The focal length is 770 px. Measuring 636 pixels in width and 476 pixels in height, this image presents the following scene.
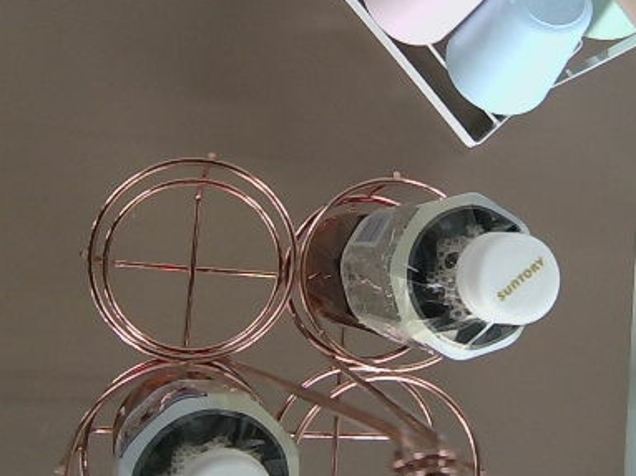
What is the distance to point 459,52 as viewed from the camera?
0.485 metres

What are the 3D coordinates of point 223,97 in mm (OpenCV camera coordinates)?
(-68, -101, 554)

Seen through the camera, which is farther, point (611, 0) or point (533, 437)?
point (533, 437)

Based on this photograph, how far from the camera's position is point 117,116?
538mm

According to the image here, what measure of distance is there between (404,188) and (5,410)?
1.015ft

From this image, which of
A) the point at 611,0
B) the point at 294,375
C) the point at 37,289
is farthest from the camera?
the point at 294,375

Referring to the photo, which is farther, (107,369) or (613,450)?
(613,450)

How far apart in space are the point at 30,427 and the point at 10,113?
205 millimetres

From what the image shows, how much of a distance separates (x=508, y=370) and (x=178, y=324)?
0.251 m

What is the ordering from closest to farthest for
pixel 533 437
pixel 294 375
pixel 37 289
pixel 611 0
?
pixel 611 0
pixel 37 289
pixel 294 375
pixel 533 437

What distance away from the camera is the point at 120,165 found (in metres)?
0.537

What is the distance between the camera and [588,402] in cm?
60.5

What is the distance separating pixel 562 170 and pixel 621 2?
194mm

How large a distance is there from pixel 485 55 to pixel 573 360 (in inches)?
10.64

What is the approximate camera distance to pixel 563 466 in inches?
23.52

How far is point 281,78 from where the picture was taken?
564 mm

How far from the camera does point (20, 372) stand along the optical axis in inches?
20.43

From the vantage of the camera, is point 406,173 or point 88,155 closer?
point 88,155

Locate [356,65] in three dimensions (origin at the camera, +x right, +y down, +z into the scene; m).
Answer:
(0.029, -0.130, 0.577)

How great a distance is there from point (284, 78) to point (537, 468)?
35.3 centimetres

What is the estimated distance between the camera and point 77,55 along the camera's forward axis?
534mm

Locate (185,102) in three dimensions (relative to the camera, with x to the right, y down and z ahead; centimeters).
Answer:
(-9.3, -9.6, 54.8)

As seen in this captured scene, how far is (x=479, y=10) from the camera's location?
460mm
